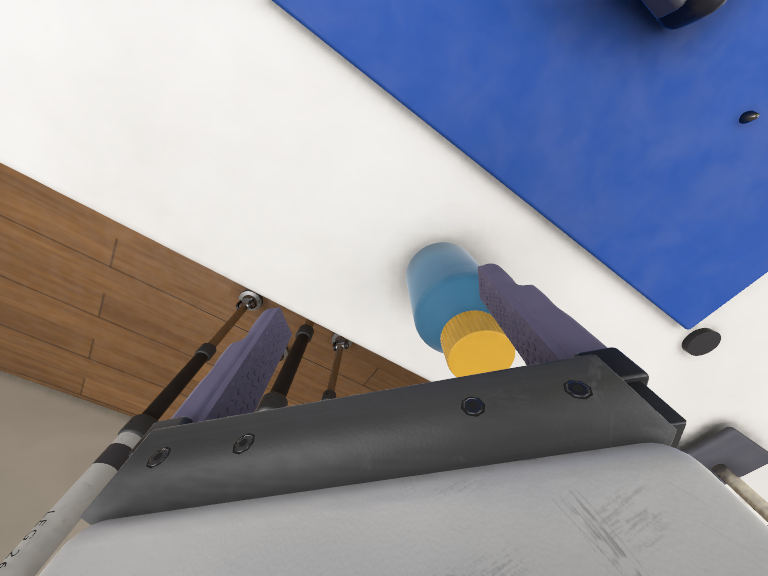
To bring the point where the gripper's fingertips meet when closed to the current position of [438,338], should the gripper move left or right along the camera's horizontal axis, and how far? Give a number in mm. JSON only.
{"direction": "right", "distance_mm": 45}

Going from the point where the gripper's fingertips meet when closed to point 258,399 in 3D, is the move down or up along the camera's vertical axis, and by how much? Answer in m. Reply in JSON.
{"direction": "down", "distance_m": 0.040}

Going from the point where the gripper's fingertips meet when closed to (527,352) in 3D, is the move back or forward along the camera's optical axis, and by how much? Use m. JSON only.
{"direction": "back", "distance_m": 0.054}

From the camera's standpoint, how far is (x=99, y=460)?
20.64 inches

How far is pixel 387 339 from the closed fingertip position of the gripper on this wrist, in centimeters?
21.6

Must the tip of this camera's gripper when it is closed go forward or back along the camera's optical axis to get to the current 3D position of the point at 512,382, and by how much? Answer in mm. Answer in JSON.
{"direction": "back", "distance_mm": 94}

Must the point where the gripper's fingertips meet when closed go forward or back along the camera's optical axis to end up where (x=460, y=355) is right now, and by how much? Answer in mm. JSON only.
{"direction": "forward", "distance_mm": 30}

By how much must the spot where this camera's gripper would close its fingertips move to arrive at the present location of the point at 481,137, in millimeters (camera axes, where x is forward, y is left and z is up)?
(96, -92, 146)

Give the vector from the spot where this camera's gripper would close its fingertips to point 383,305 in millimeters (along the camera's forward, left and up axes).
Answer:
(185, -2, -14)

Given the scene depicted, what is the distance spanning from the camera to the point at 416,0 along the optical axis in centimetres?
20.8

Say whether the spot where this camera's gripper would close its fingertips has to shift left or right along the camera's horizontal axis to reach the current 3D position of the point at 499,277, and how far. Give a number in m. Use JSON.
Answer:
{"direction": "right", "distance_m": 0.056}

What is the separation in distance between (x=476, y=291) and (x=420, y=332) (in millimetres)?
58

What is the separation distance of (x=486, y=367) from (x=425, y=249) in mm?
145

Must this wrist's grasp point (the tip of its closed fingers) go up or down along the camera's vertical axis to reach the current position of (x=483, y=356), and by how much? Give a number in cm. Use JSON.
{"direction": "down", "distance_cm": 3.8}

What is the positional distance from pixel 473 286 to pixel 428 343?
2.47 inches

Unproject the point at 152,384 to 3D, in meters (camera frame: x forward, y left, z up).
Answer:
(1.371, 1.173, -0.489)

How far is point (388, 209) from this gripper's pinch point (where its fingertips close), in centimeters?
16.2

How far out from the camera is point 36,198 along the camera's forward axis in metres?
0.980

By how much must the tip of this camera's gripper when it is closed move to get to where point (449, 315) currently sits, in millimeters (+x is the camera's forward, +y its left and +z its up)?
(50, -52, -13)

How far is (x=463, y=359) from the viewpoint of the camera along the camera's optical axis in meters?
0.184
